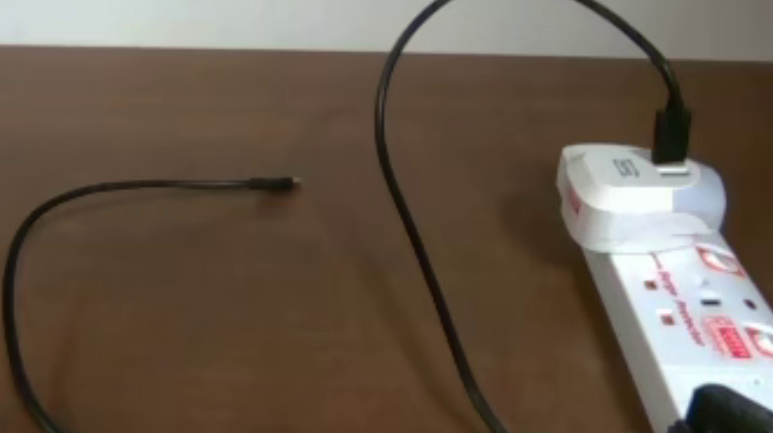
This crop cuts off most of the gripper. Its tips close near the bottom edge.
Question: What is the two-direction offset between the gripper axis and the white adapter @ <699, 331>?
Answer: Move 156 mm to the right and 132 mm down.

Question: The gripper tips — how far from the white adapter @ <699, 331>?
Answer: My estimate: 274 mm.

